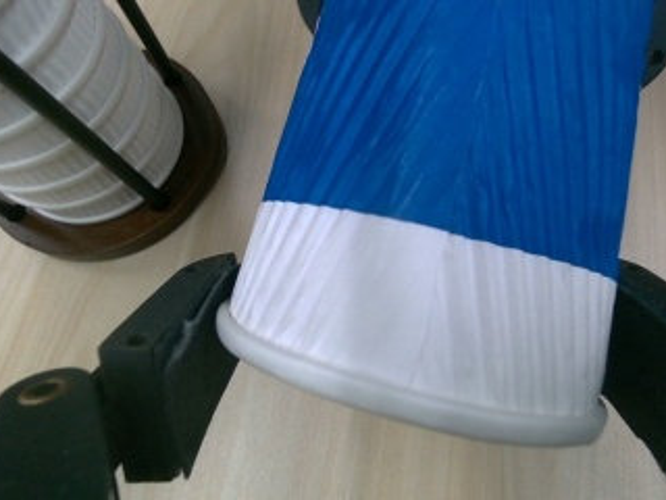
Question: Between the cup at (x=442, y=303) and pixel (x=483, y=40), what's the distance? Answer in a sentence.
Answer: It's about 42 millimetres.

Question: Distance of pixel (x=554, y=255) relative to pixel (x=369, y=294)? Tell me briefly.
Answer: Around 30 millimetres, point to point.

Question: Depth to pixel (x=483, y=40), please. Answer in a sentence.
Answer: Pixel (x=483, y=40) sits about 69 millimetres away.

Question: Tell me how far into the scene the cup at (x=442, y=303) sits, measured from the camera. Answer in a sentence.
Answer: I'd estimate 66 millimetres.

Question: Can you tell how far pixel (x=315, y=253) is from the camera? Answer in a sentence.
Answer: The camera is 74 millimetres from pixel (x=315, y=253).

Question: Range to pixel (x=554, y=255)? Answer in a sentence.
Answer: I'd say 69 millimetres.

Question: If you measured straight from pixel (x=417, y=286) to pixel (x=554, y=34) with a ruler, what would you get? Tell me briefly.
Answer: Somewhere around 46 millimetres.

